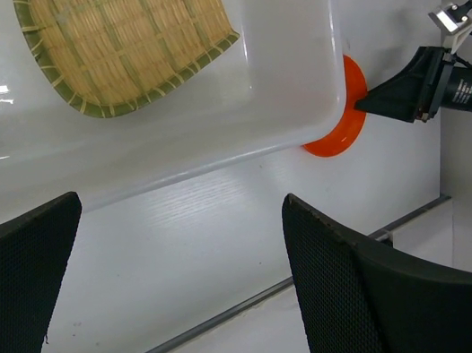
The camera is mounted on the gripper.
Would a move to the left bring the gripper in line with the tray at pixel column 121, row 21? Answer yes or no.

Yes.

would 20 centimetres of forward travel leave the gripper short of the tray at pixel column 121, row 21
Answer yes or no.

Yes.

